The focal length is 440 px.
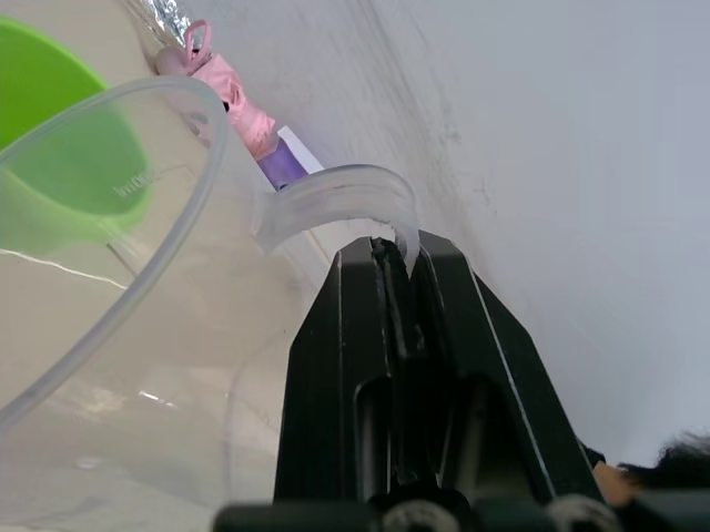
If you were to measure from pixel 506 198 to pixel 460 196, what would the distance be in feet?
0.24

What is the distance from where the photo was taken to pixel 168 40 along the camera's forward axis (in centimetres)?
51.2

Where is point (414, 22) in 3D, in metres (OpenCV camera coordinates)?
(0.081, -0.336, 0.608)

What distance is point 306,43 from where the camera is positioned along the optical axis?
64.3cm

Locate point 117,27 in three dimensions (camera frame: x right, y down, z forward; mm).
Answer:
(-247, -241, 442)

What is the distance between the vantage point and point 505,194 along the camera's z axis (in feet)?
2.33

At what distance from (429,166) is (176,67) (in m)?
0.40

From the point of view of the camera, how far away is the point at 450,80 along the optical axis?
639 mm

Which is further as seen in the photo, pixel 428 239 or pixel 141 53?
pixel 141 53

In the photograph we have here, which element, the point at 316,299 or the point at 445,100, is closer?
the point at 316,299

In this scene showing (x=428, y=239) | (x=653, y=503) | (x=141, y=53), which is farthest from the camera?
(x=141, y=53)

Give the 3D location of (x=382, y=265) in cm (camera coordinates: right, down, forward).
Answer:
(0.4, 0.1, 7.4)

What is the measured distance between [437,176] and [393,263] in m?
0.68

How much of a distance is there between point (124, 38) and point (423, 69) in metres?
0.40

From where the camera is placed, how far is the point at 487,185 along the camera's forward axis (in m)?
0.71

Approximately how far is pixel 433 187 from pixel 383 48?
23.1 cm

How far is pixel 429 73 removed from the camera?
64.5 centimetres

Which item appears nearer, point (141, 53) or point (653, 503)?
point (653, 503)

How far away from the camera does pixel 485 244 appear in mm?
769

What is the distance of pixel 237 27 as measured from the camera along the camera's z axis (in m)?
0.63

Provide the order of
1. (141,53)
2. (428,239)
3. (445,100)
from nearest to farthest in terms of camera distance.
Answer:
(428,239) → (141,53) → (445,100)

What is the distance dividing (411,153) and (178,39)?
0.37 meters

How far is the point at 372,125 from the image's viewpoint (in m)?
0.70
